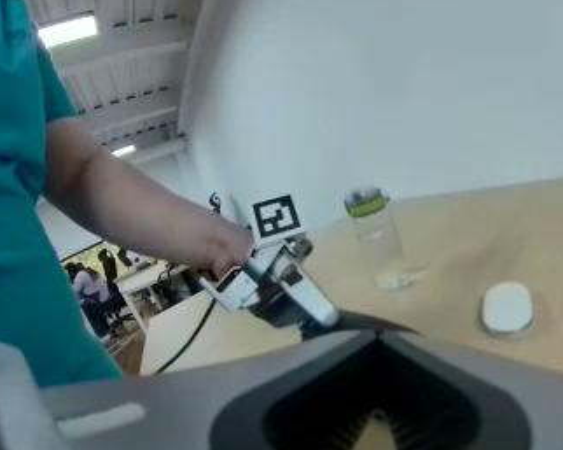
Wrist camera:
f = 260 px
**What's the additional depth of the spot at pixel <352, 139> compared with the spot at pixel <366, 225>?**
27.9 inches

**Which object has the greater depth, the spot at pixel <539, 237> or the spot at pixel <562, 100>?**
the spot at pixel <562, 100>

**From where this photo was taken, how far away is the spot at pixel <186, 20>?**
88.1 inches

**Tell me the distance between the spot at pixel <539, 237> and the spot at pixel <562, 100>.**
15.5 inches

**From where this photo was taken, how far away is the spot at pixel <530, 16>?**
12.7 inches

